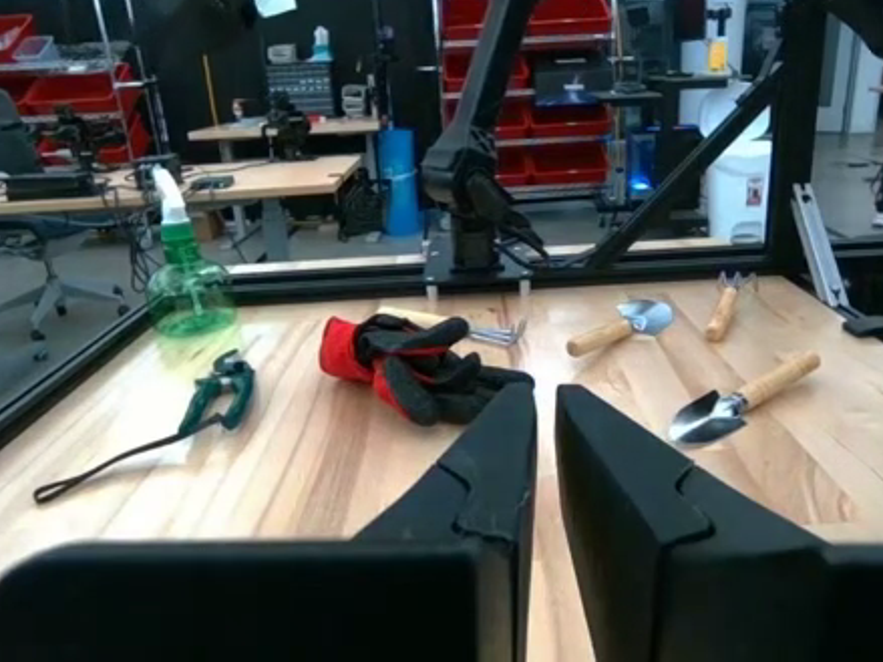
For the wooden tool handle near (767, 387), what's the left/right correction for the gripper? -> right 19.6 cm
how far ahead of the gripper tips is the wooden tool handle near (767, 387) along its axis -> 33.7 cm
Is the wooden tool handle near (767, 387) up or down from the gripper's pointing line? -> down
